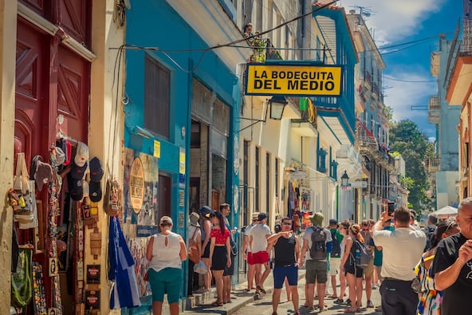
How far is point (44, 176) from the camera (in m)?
8.04
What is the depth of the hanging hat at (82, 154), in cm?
903.9
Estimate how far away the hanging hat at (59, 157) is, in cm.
853.1
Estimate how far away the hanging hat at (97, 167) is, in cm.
939.1
